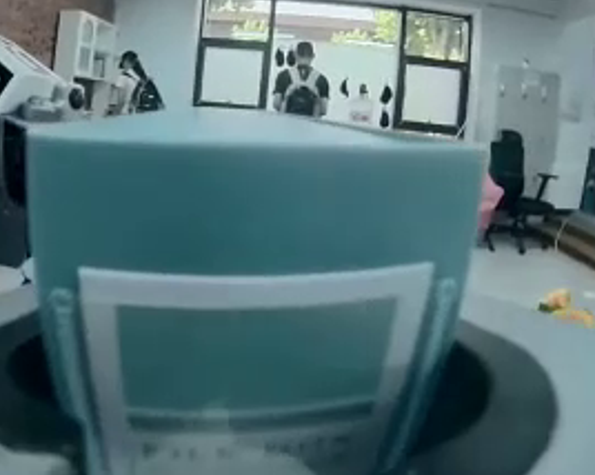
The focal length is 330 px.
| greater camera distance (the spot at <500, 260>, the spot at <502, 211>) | spot at <502, 211> |
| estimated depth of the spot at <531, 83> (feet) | 11 |
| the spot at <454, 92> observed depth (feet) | 13 |
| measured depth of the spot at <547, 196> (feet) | 12 |
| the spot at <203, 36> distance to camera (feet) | 12 |
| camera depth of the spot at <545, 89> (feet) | 11 |
